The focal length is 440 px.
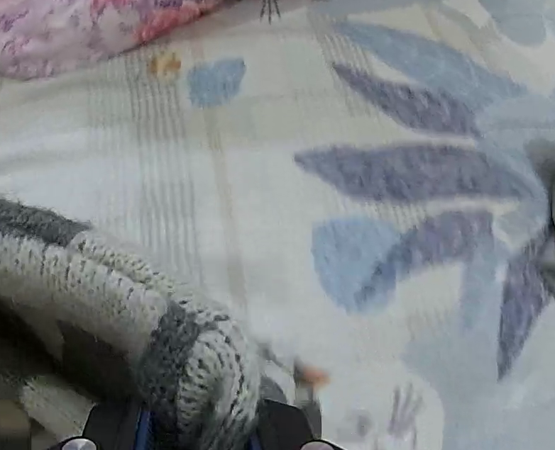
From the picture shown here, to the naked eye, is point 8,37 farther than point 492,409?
Yes

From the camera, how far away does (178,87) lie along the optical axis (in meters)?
0.42

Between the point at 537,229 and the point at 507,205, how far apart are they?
0.137 feet

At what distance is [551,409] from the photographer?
1.088ft

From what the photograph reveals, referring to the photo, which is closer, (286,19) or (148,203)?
(148,203)

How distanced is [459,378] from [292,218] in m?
0.20

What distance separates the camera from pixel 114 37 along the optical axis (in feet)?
1.38

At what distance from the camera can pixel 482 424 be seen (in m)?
0.33

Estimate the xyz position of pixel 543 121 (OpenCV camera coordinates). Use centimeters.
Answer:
(32.6, -12.8, 44.8)

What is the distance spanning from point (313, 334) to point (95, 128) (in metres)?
0.28

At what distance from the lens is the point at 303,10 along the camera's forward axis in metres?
0.48

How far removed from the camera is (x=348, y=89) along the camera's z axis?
0.44m

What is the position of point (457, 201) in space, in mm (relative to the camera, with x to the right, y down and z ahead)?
(175, -25, 399)

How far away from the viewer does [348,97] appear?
43.5 centimetres

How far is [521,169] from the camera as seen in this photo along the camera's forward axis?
1.375 feet

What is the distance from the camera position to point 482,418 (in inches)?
12.87

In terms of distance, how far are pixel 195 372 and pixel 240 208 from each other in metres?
0.29

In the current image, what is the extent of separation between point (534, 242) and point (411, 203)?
0.14 metres

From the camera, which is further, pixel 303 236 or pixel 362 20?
pixel 362 20

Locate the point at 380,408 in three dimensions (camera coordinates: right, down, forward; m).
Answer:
(0.088, 0.145, 0.326)

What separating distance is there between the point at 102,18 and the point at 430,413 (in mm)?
495
